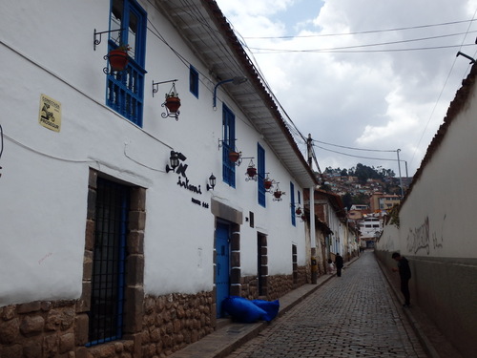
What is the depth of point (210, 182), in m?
8.609
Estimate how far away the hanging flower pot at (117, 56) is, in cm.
504.3
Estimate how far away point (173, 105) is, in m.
6.375
